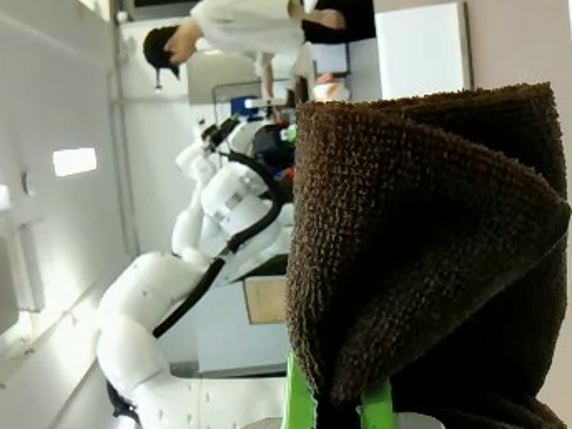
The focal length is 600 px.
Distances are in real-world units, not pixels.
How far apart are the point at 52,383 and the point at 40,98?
182.0 cm

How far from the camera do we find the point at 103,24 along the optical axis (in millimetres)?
5028

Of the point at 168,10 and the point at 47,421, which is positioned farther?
the point at 168,10

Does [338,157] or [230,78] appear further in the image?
[230,78]

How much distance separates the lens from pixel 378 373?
126 mm

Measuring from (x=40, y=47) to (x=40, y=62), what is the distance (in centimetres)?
10.5

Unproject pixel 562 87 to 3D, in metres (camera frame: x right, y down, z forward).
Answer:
(0.229, -0.105, 0.460)

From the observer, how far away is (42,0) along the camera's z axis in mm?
3859

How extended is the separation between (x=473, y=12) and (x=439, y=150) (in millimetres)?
578

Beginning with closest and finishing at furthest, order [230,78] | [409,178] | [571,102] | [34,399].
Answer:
[409,178], [571,102], [34,399], [230,78]

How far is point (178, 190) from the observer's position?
17.626 feet

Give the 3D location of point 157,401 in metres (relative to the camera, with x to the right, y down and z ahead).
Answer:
(-0.230, 0.330, 1.026)

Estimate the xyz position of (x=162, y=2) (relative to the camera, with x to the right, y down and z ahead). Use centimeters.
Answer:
(-111.6, -187.7, 511.3)

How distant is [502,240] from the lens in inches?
4.97

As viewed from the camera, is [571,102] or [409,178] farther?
[571,102]

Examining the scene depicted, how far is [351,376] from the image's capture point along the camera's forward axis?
0.125 m

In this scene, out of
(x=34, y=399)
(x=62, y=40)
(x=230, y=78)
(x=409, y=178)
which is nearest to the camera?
(x=409, y=178)

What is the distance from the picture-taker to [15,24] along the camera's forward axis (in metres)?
3.379

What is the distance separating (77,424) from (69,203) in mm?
1514

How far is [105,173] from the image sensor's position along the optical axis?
199.17 inches

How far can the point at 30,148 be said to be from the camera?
352.3 centimetres

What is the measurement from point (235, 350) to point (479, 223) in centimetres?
547.3

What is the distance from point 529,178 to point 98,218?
4.882 m
